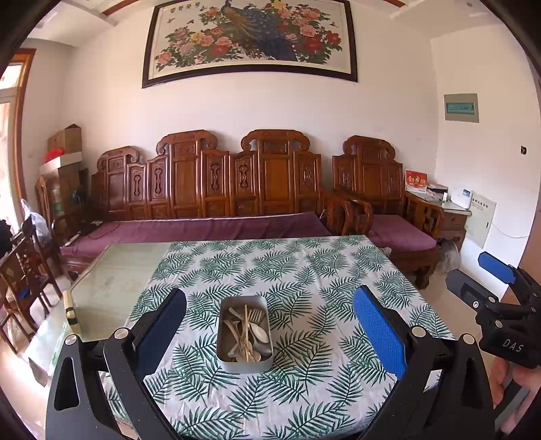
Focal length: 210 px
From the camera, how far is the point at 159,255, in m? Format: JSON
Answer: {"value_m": 0.814}
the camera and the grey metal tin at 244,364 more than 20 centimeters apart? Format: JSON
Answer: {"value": true}
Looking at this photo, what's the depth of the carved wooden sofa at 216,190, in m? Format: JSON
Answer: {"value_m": 1.514}
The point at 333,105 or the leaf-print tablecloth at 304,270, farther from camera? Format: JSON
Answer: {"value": "point at 333,105"}
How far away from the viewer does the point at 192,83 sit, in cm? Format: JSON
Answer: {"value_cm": 126.1}
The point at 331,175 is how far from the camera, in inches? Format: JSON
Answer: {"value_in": 63.0}
